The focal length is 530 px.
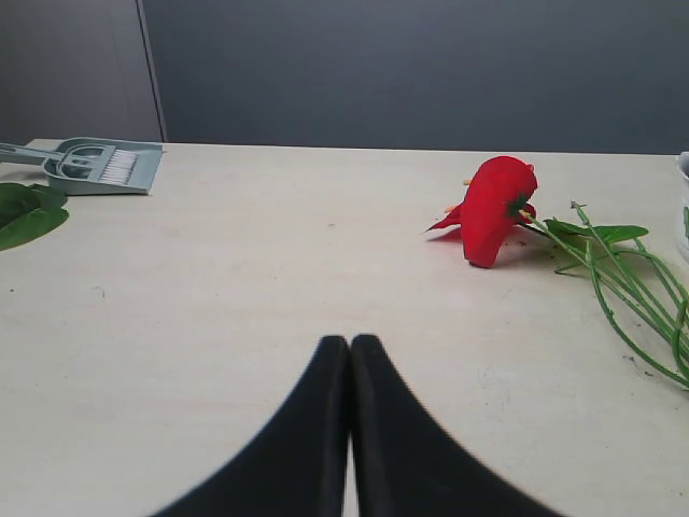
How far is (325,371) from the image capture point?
0.318ft

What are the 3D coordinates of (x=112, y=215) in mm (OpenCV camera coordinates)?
(-225, -18, 521)

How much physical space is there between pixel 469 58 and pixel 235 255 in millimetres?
547

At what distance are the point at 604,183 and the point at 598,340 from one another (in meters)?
0.279

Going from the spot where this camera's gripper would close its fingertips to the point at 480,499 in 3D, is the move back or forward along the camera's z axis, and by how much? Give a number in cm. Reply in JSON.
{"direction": "back", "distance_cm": 5.9}

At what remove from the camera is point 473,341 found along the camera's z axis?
376 mm

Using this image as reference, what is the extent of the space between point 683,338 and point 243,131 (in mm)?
743

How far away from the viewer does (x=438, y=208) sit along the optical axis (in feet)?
1.780

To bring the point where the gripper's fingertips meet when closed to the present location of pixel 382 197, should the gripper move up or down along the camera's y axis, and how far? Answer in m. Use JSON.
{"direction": "up", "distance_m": 0.071}

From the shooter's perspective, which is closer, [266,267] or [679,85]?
[266,267]

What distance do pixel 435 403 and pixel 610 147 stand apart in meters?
0.721

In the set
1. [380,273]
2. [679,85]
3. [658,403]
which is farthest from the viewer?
[679,85]

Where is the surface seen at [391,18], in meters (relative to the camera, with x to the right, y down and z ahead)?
(0.073, -0.326, 0.804)

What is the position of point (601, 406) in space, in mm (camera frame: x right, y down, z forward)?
(159, 106, 330)

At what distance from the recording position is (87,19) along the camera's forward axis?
85.1cm

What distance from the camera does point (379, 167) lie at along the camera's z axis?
62.7cm

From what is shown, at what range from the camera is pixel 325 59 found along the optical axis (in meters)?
0.846

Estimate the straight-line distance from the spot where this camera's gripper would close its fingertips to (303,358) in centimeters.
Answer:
24.8

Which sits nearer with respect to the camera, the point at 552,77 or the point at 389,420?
the point at 389,420

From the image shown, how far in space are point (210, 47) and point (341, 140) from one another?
0.259 m

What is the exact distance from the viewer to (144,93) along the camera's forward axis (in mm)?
946

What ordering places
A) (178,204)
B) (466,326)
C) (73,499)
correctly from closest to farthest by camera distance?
(73,499) < (466,326) < (178,204)

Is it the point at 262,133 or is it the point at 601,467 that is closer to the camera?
the point at 601,467

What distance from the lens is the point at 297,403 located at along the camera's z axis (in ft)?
0.282

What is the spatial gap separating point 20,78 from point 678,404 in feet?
3.141

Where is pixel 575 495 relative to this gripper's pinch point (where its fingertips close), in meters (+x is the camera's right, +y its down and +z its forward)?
(0.120, 0.105, 0.161)

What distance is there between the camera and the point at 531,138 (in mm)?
886
